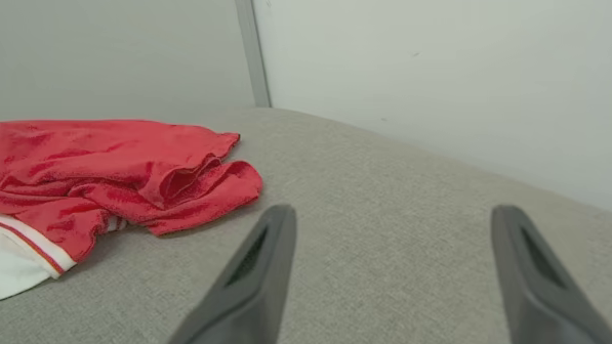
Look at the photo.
Input: What is the depth value of the garment at [83, 177]?
A) 0.046 metres B) 0.195 metres C) 0.401 metres D) 0.095 metres
Output: C) 0.401 metres
Input: What is the depth value of pixel [241, 333]?
A) 0.080 metres B) 0.037 metres C) 0.054 metres
Output: A) 0.080 metres
Input: What is the depth value of pixel [459, 207]?
A) 0.385 metres B) 0.087 metres C) 0.235 metres D) 0.143 metres
Output: A) 0.385 metres
Input: What is the depth value of pixel [413, 174]?
A) 0.212 metres B) 0.447 metres C) 0.944 metres
Output: B) 0.447 metres
Input: What is the depth value of pixel [450, 219]?
A) 0.250 metres B) 0.370 metres C) 0.550 metres
Output: B) 0.370 metres
